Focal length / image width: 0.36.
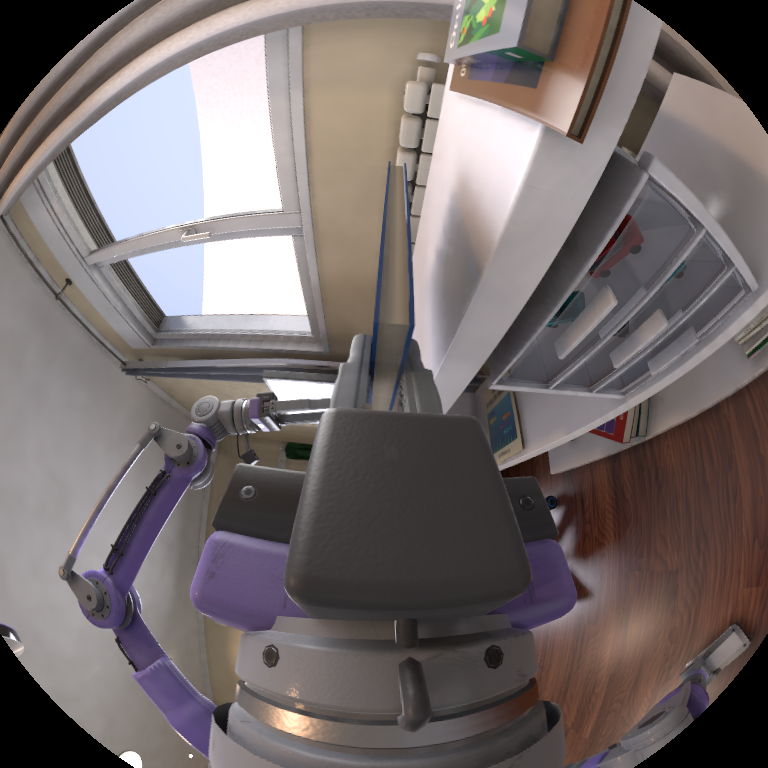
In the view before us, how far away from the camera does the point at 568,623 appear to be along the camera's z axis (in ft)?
1.846

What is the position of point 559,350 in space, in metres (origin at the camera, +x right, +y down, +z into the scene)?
(0.153, -0.029, 0.207)

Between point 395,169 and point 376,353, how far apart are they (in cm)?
17.5

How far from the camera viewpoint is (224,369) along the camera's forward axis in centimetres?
128.1

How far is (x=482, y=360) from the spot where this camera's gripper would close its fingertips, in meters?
0.107

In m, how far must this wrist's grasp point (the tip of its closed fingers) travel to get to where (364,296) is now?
0.834

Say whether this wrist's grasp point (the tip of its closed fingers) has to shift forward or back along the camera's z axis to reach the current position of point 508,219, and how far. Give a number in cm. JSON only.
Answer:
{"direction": "back", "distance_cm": 5.6}

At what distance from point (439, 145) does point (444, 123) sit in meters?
0.033

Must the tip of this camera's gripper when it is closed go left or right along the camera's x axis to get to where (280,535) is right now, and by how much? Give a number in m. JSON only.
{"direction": "left", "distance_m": 0.022}

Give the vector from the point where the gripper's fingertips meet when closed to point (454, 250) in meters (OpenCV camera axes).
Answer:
(0.058, -0.089, 0.038)

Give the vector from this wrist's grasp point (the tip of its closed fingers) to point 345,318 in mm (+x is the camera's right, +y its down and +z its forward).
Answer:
(-152, -236, 892)

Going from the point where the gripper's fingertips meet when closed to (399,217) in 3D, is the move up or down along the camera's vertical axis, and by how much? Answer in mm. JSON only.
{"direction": "up", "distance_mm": 74}

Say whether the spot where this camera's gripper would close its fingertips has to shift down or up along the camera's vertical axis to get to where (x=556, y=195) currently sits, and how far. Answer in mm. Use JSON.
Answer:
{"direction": "up", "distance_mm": 69}

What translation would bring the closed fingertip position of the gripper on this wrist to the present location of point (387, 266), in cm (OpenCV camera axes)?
(0.1, -3.1, -5.1)

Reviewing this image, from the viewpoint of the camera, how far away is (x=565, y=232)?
110 millimetres

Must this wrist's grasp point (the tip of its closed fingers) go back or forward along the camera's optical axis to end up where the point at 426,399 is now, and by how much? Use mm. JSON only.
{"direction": "back", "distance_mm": 58}

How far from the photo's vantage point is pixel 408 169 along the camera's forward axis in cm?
45.0

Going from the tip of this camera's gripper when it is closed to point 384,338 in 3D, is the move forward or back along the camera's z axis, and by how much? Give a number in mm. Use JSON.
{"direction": "back", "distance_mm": 57}

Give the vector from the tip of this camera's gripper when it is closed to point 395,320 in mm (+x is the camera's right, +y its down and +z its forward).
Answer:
(4, -2, -65)
